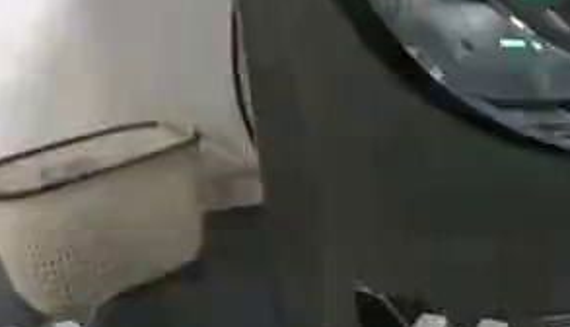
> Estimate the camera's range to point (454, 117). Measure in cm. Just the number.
54.5
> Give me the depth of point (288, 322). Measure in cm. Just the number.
60.7
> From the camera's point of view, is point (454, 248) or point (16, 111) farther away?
point (16, 111)
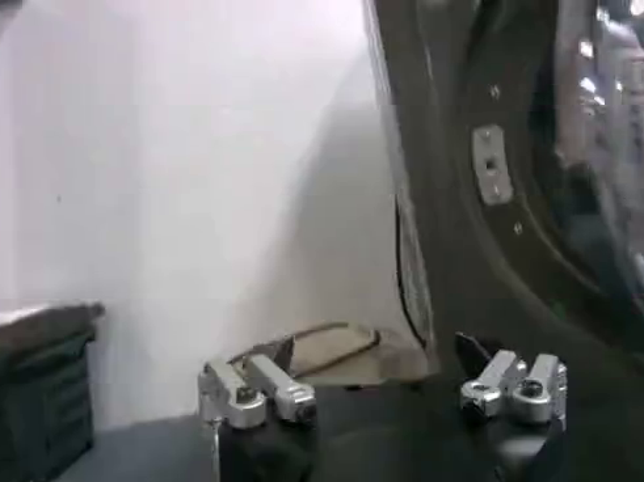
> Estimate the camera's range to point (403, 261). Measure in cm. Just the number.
119.9
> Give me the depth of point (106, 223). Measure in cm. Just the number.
128.9
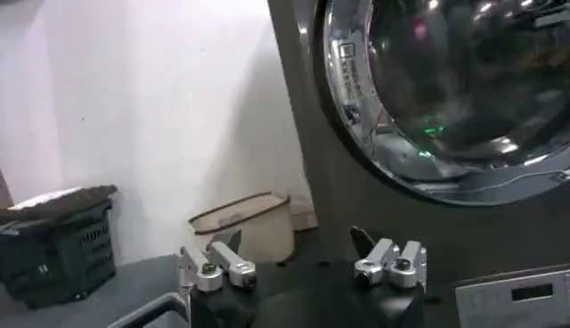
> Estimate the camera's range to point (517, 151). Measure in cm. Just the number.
50.0
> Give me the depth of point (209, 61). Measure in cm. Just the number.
123.0
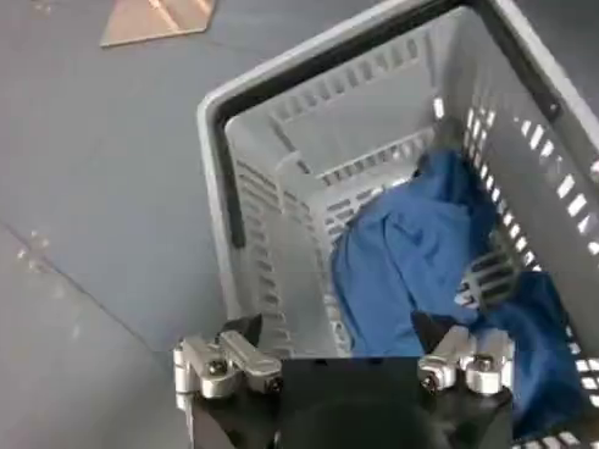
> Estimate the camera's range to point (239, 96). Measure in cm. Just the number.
39.9
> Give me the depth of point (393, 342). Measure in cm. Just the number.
43.5
